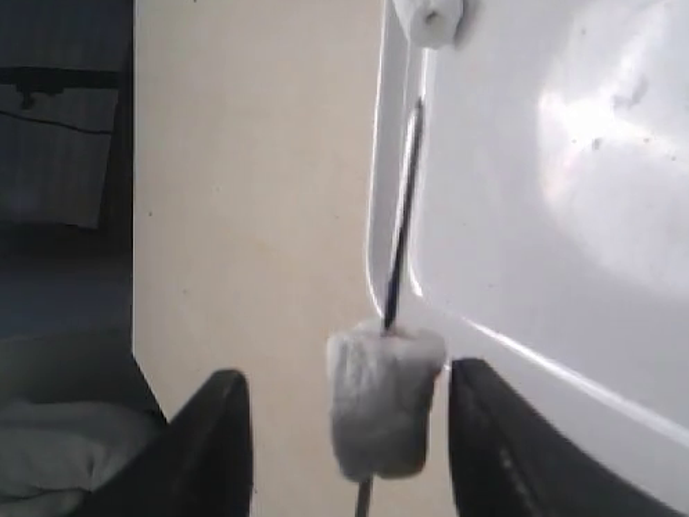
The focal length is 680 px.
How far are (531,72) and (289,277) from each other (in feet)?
0.653

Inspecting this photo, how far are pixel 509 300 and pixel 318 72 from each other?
16.3 centimetres

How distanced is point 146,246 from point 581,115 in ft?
1.898

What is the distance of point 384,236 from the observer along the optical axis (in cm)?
25.9

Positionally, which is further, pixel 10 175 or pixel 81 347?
pixel 10 175

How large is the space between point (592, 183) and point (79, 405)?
120.5 cm

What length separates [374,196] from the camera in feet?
0.847

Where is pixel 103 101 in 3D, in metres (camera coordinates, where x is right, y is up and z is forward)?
(-0.565, 0.368, 1.594)

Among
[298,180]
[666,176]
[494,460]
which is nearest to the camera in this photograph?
[494,460]

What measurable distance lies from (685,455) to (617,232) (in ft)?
0.170

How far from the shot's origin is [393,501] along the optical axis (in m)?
0.275

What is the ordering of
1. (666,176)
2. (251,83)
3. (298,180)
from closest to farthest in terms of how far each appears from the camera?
(666,176)
(298,180)
(251,83)

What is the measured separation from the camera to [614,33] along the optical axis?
0.163 metres

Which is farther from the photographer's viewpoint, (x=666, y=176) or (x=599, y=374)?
(x=599, y=374)

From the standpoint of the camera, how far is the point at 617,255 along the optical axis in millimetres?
166

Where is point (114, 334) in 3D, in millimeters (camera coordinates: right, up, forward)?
(-479, -158, 1434)

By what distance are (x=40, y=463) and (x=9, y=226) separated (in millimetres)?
927

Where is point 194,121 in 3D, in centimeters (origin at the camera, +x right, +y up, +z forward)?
(-11.3, 10.3, 51.1)

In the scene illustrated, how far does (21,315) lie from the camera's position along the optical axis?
59.69 inches

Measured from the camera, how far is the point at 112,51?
65.21 inches

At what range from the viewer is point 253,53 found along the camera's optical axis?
393 millimetres

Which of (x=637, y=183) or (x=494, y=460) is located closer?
(x=494, y=460)

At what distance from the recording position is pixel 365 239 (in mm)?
284
